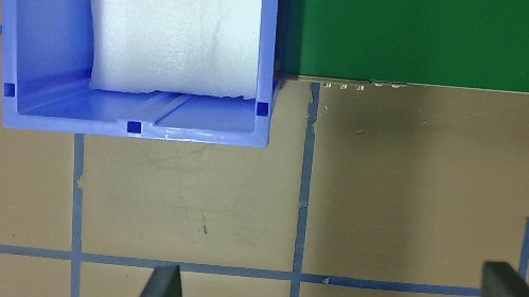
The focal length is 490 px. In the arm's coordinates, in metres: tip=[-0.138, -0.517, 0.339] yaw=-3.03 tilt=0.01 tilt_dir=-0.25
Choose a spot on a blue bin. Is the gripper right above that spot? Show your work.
Blue bin: at (49, 97)
Spot straight below the gripper: (307, 118)
Offset right in the image ≈ -0.215 m
Offset up in the image ≈ 0.035 m
Image right, in the arm's axes = (cos(yaw), sin(yaw)) = (cos(-3.03), sin(-3.03)) = (-0.994, -0.111)
Image up, in the arm's axes = (-sin(yaw), cos(yaw)) = (0.111, -0.994)
Move = offset right · image right + offset up · image up = -0.215 · (-0.994, -0.111) + 0.035 · (0.111, -0.994) = (0.218, -0.011) m
New position = tip + move = (-0.138, -0.517) + (0.218, -0.011) = (0.080, -0.528) m
Length of the move = √(0.218² + (-0.011)²) = 0.218 m
Lined up (within 0.02 m)? 0.218 ≥ 0.02, so no
